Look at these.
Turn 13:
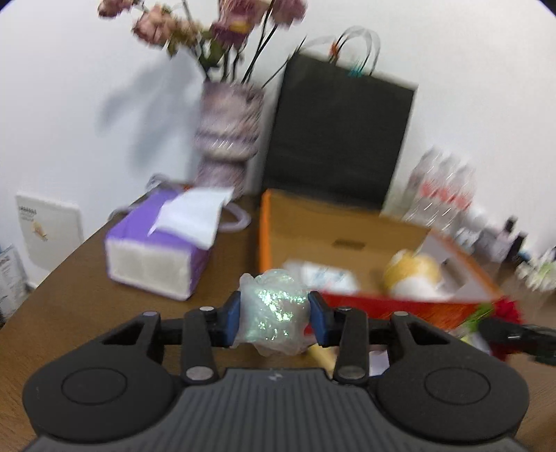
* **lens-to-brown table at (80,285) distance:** 9.2 inches
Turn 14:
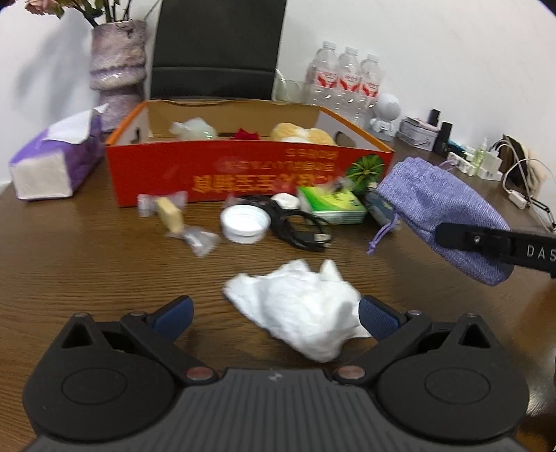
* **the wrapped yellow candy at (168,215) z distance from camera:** 8.4 inches
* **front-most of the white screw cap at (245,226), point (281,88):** the white screw cap at (245,226)
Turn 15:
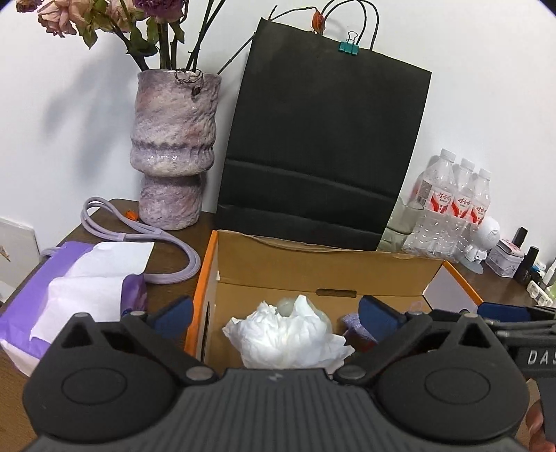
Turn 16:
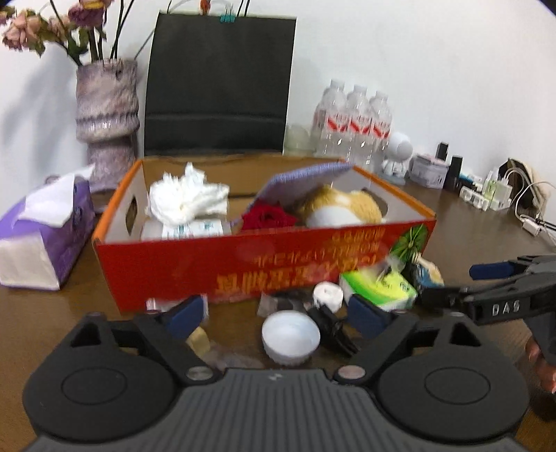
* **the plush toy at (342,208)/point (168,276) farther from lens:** the plush toy at (342,208)
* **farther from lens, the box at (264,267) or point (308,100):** point (308,100)
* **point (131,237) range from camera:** 9.5 inches
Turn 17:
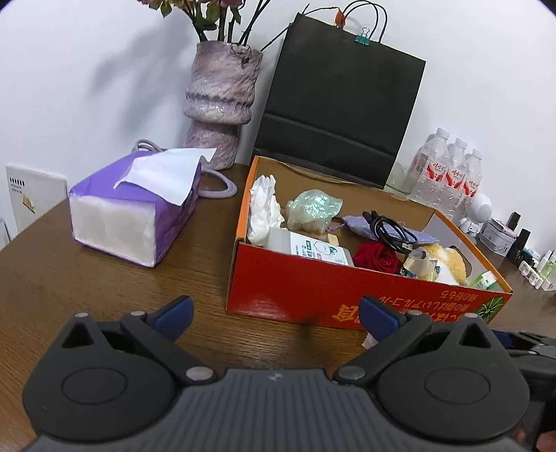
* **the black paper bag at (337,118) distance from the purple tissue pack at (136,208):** 14.3 inches
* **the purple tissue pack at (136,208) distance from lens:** 7.4 inches
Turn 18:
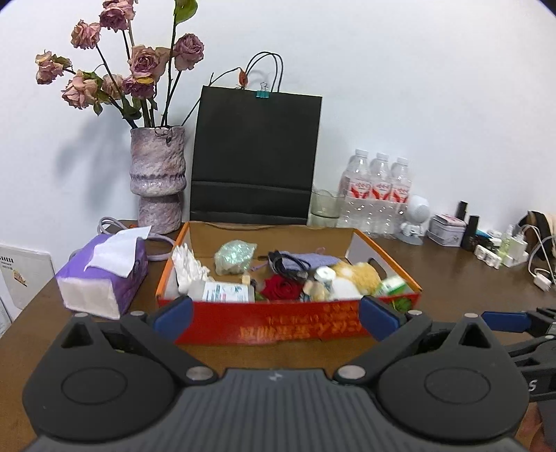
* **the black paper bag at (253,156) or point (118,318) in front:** point (118,318)
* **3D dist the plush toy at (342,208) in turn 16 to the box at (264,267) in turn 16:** 5.2 inches
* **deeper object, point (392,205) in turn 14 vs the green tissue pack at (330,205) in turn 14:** the green tissue pack at (330,205) in turn 14
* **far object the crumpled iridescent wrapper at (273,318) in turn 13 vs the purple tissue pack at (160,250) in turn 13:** the purple tissue pack
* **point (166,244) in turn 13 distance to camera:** 9.2 inches
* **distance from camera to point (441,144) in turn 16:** 26.8 inches
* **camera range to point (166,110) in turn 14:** 15.0 inches
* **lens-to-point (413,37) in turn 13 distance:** 16.8 inches
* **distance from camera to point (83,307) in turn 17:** 6.2 inches
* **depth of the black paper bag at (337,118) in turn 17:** 16.3 inches
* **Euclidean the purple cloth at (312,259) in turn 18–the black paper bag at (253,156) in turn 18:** 10.0 inches
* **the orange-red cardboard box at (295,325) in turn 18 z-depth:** 11.2 inches
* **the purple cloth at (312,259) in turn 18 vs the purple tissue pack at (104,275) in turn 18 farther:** the purple cloth
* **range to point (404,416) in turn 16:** 1.6 inches
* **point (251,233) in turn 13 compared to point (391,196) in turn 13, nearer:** point (251,233) in turn 13
